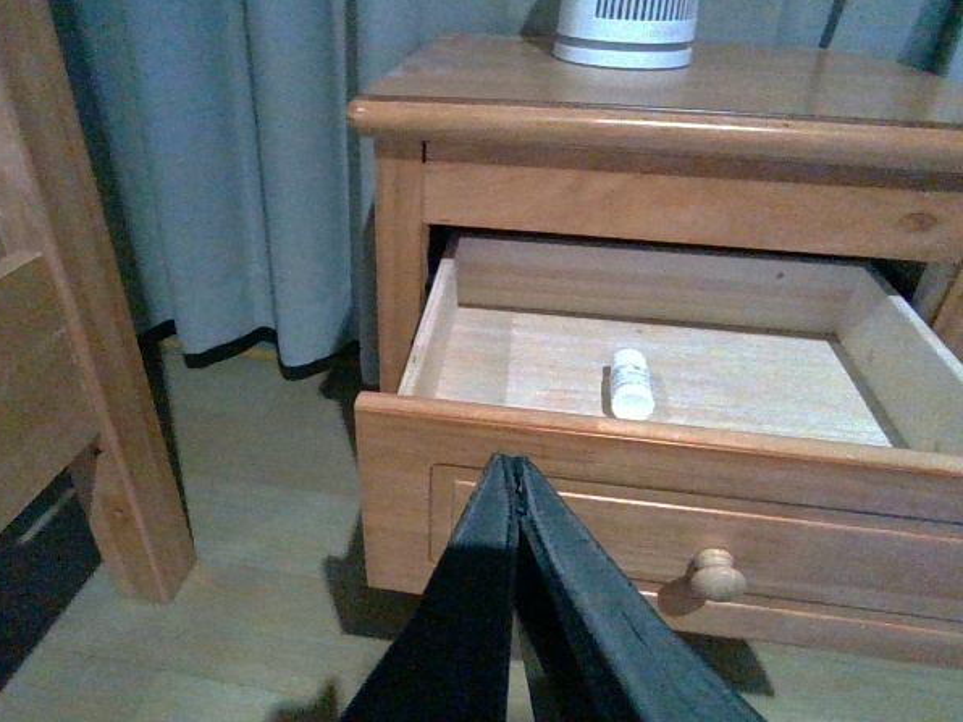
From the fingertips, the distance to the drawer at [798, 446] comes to 240 millimeters.
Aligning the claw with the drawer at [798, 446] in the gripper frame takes 150 millimeters right and 114 millimeters down.
